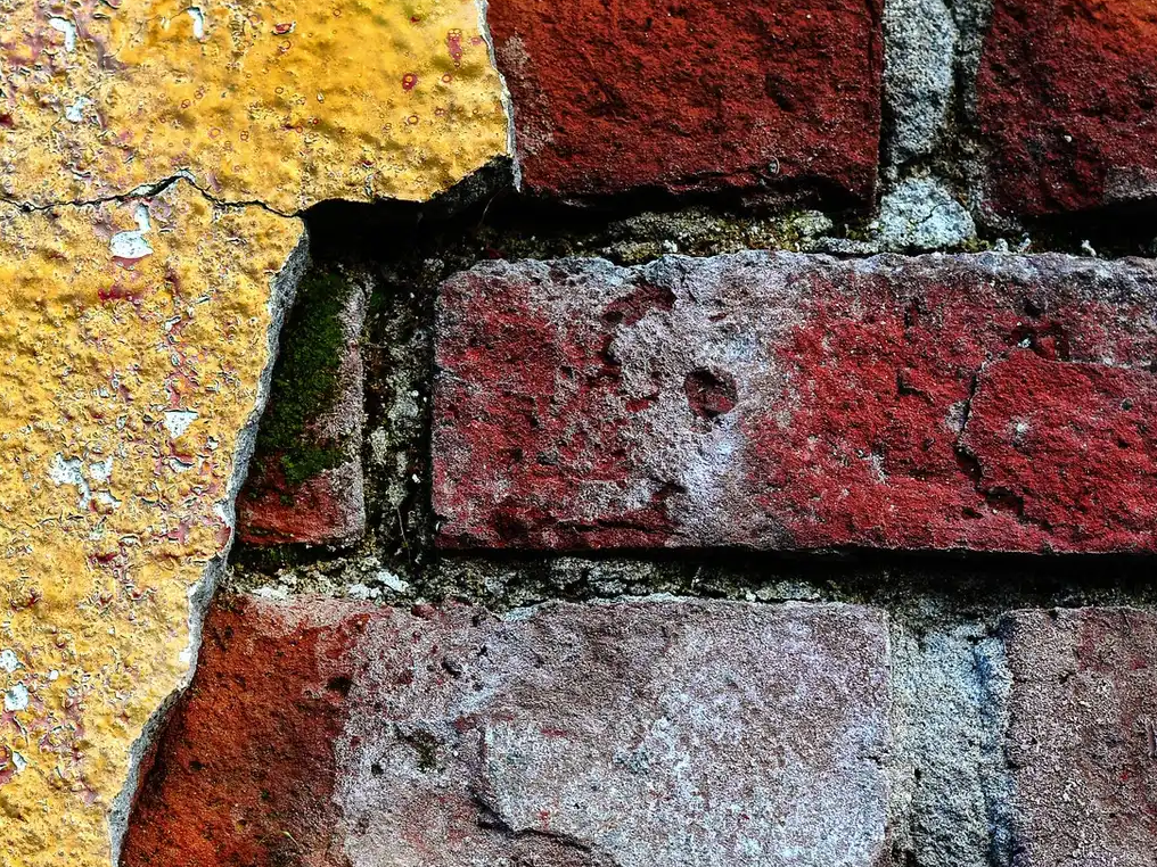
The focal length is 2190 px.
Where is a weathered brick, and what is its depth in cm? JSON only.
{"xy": [523, 757], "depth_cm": 48.6}
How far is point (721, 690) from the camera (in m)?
0.49
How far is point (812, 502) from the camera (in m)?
0.49
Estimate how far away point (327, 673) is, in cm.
49.4
